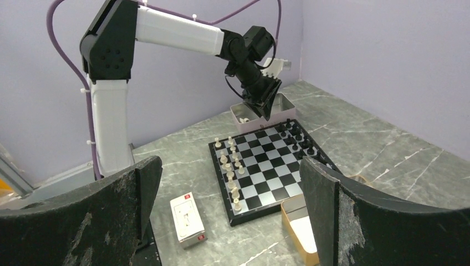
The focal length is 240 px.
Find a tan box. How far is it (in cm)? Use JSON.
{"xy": [302, 229], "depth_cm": 48.0}
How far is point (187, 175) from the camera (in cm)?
64.9
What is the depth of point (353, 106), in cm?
79.2
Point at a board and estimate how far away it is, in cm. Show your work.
Location: (268, 184)
Endpoints: (219, 185), (325, 154)
Span in the image = √((325 − 219)² + (185 − 154)²) = 110 px
Physical span ≈ 27.8 cm
Distance = focal length × physical span / span in the image = 240 × 27.8 / 110 = 60.7 cm
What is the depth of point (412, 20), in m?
0.562
